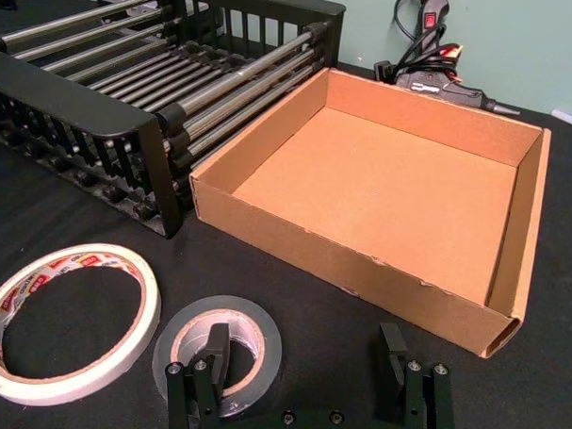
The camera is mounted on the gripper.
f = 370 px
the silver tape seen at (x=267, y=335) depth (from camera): 18.4cm.
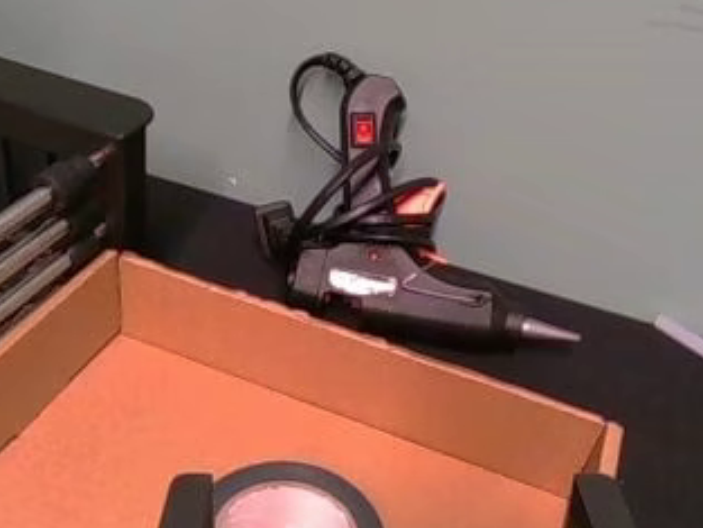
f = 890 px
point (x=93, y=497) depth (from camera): 29.7cm.
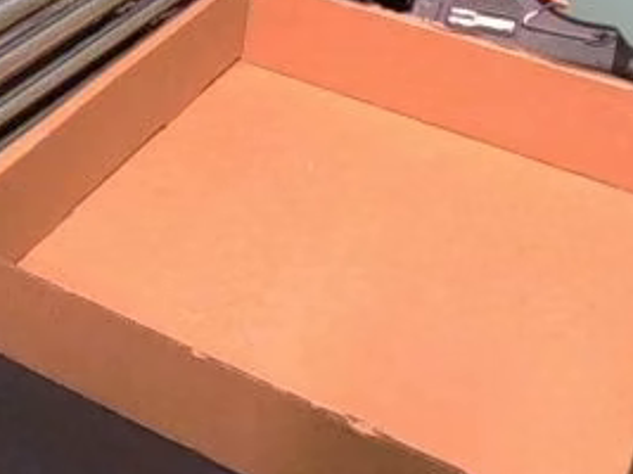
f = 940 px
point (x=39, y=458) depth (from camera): 23.3cm.
